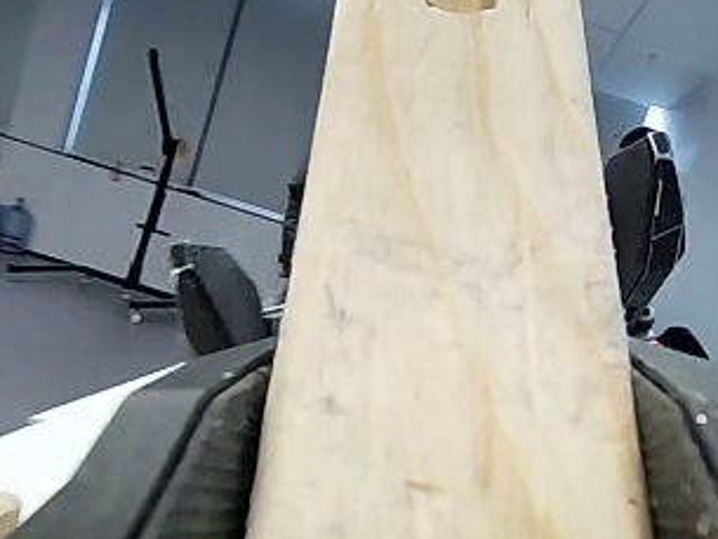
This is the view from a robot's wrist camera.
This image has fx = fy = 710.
Less than 10 cm from the camera: is that where the surface at column 196, row 436 is?
yes
The surface at column 568, row 370 closer than 5 cm to the lens?
no
is the camera less than 14 cm away from the surface at column 330, row 422
yes
